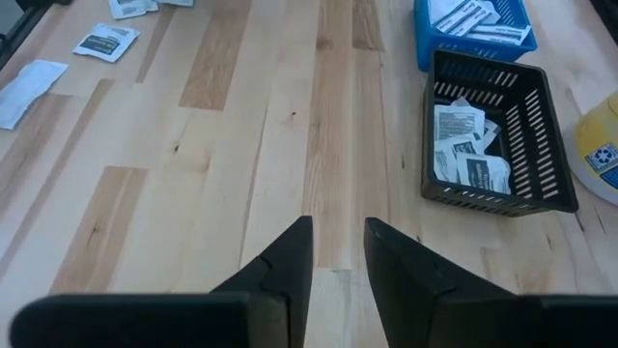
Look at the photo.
Does the white paper packet at pixel (x=103, y=44) appear somewhere other than right of the photo's centre?
Answer: Yes
If this photo were flipped top-to-bottom, on which side of centre would the white paper packet at pixel (x=103, y=44) be: left or right?
Answer: Left
If the camera pans right, does the plain white packet at pixel (x=40, y=73) leave the frame later or earlier than whatever is at the centre right now?
Answer: Earlier
